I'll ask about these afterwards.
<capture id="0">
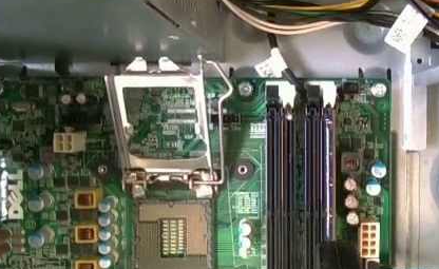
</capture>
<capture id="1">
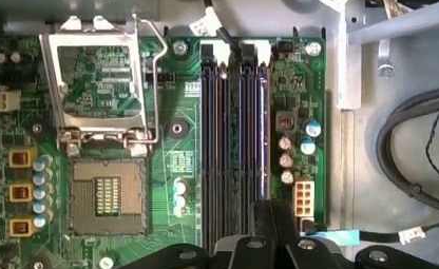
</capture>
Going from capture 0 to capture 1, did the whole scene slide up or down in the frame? up
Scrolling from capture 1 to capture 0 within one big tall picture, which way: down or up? up
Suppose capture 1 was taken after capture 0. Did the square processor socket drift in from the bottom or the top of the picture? the bottom
